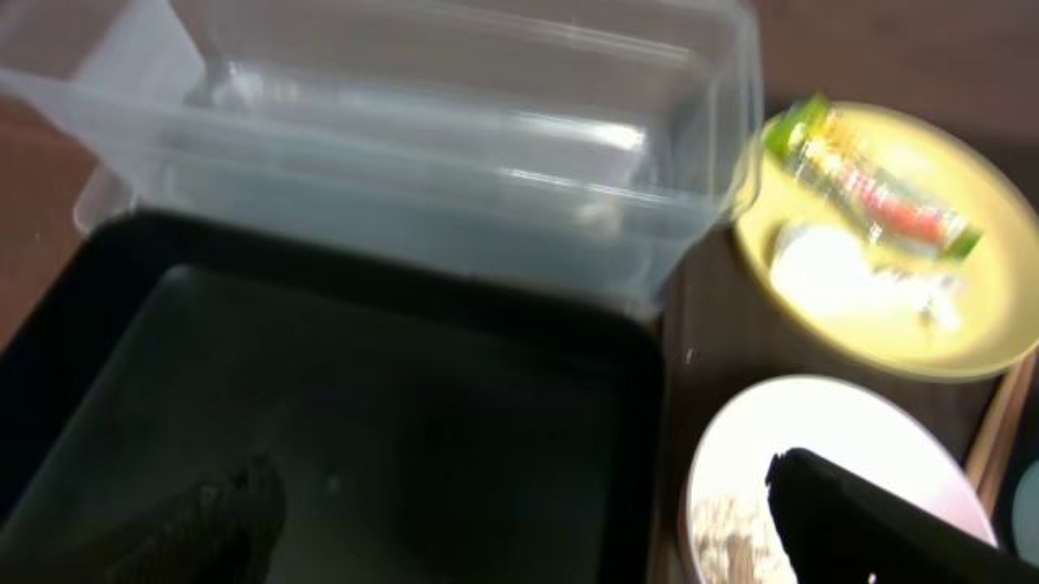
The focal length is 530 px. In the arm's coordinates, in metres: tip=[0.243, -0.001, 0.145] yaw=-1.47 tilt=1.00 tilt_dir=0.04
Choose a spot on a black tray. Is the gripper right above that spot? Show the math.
Black tray: pixel (442, 398)
Going straight down, the gripper lands at: (484, 552)
Offset right in the image ~ -0.023 m
Offset up in the image ~ 0.067 m
Image right, in the arm's axes = (cos(yaw), sin(yaw)) = (cos(-1.47), sin(-1.47)) = (0.101, -0.995)
Image up, in the arm's axes = (-sin(yaw), cos(yaw)) = (0.995, 0.101)
Move = offset right * image right + offset up * image up = -0.023 * (0.101, -0.995) + 0.067 * (0.995, 0.101) = (0.064, 0.030) m
New position = tip + move = (0.243, -0.001) + (0.064, 0.030) = (0.307, 0.029) m
Distance to move = sqrt(0.064**2 + 0.030**2) = 0.071 m
Lined up (within 0.02 m)? 0.071 >= 0.02, so no
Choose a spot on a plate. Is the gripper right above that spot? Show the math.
Plate: pixel (888, 341)
Going straight down, the gripper lands at: (484, 552)
Offset right in the image ~ 0.216 m
Offset up in the image ~ 0.106 m
Image right, in the arm's axes = (cos(yaw), sin(yaw)) = (cos(-1.47), sin(-1.47)) = (0.101, -0.995)
Image up, in the arm's axes = (-sin(yaw), cos(yaw)) = (0.995, 0.101)
Move = offset right * image right + offset up * image up = 0.216 * (0.101, -0.995) + 0.106 * (0.995, 0.101) = (0.127, -0.204) m
New position = tip + move = (0.243, -0.001) + (0.127, -0.204) = (0.370, -0.205) m
Distance to move = sqrt(0.127**2 + (-0.204)**2) = 0.240 m
Lined up (within 0.02 m)? 0.240 >= 0.02, so no
